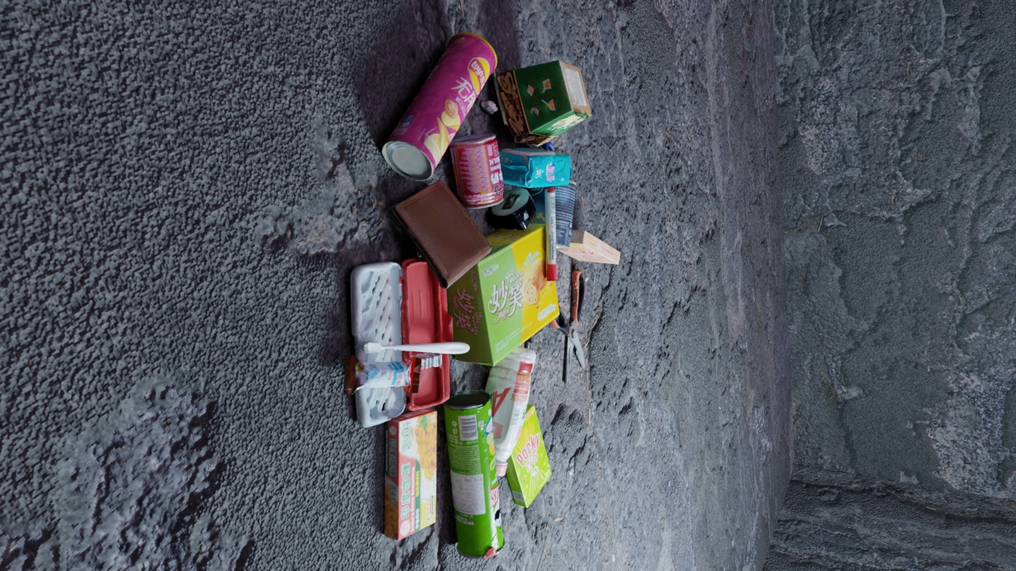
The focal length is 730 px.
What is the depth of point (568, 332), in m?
1.34
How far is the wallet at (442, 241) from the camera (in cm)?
94.2
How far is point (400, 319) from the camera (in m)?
0.91
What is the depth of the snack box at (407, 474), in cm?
95.9
